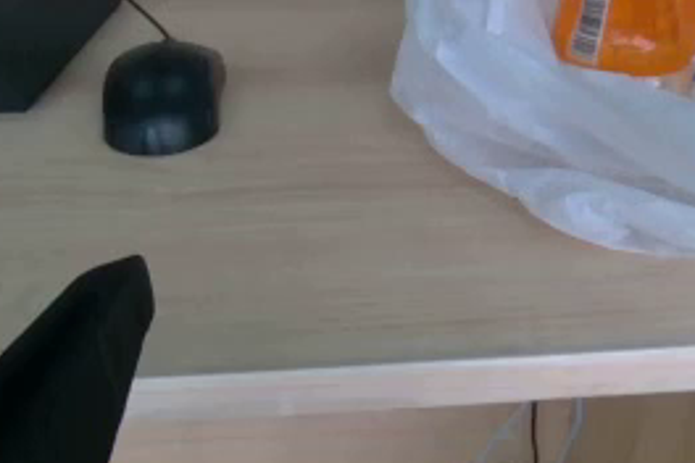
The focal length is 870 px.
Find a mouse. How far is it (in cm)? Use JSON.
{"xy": [164, 88], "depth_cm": 37.7}
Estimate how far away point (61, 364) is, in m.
0.103
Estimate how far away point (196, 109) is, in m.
0.380
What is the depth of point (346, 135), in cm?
39.0
